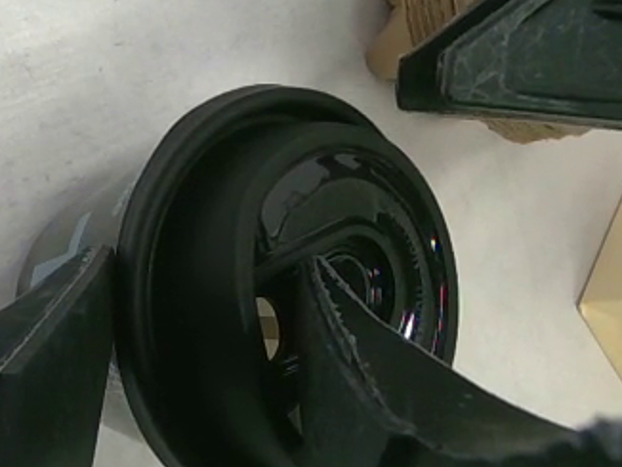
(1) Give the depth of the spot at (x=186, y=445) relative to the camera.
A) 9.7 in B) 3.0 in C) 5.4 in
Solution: C) 5.4 in
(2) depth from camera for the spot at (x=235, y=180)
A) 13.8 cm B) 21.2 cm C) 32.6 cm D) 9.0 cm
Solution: A) 13.8 cm
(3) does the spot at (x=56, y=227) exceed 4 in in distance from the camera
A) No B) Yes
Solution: B) Yes
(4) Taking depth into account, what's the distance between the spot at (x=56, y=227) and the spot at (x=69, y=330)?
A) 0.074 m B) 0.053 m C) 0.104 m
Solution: C) 0.104 m
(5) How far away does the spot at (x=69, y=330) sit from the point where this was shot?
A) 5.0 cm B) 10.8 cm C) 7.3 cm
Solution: B) 10.8 cm
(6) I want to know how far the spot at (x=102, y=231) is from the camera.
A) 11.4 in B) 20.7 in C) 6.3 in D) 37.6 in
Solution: C) 6.3 in
